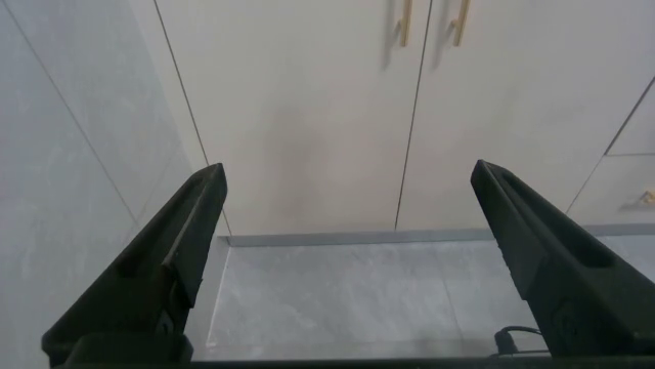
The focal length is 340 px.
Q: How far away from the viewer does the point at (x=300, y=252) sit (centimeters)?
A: The depth is 94.0 centimeters.
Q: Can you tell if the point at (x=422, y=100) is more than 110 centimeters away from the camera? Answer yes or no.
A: No.
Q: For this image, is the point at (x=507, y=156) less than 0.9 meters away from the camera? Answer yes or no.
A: Yes.
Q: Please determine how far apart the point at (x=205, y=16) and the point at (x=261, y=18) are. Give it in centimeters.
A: Roughly 8.8 centimeters.
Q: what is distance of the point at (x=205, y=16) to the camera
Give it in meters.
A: Approximately 0.502 meters.
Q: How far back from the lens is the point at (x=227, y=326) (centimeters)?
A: Around 79.4 centimeters.
